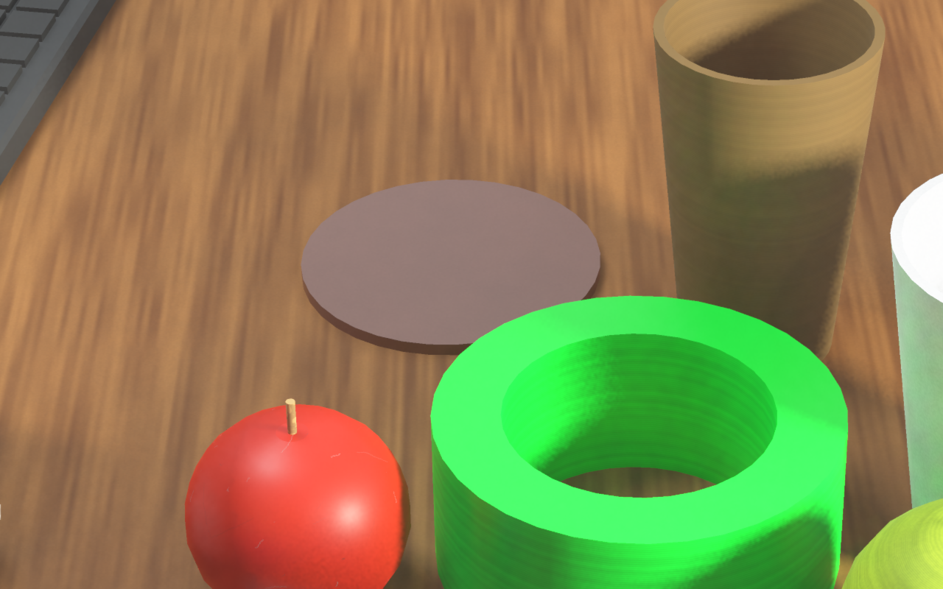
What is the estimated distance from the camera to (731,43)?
2.914 ft

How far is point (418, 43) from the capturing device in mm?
1076

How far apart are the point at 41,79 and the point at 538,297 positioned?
0.216 m

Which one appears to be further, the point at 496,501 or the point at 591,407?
the point at 591,407

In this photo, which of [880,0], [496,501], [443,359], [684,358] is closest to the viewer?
[496,501]

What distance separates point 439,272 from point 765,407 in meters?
0.161

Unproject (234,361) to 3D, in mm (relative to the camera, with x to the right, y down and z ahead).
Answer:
(-74, 21, 911)

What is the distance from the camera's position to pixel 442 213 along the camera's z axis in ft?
3.186

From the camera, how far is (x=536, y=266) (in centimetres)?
94.4

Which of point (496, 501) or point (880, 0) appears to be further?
point (880, 0)

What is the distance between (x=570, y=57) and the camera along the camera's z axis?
1.065 metres

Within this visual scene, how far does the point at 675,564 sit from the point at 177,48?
1.278 feet

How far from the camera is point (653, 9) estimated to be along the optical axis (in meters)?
1.094

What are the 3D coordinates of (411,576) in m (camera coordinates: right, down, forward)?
(-0.017, 0.079, 0.822)

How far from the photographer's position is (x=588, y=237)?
3.142 ft

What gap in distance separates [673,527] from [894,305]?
0.195 meters

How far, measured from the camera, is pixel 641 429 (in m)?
0.854

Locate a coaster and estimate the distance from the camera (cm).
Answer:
[446,263], 94.7 cm
